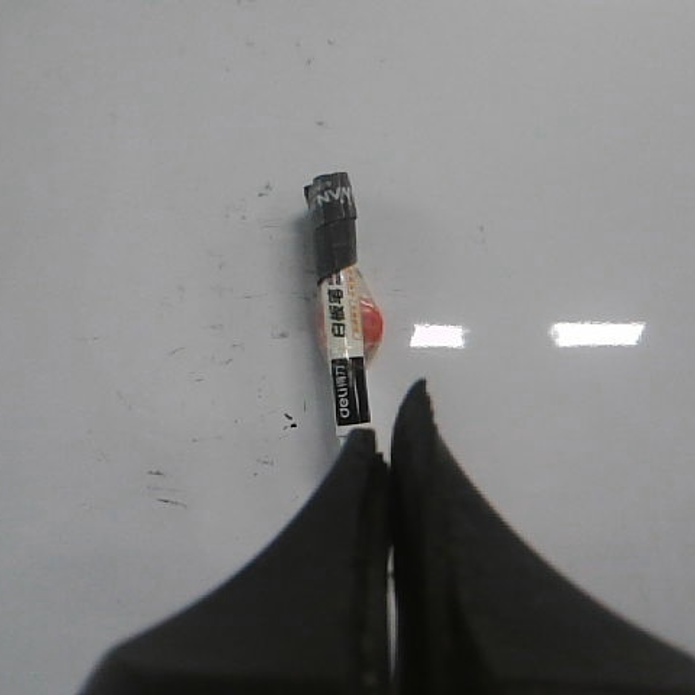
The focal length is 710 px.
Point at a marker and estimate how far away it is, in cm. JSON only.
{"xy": [348, 312], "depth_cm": 29.7}
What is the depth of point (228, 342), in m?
0.318
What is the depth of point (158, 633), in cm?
6.1
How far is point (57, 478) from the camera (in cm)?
30.9
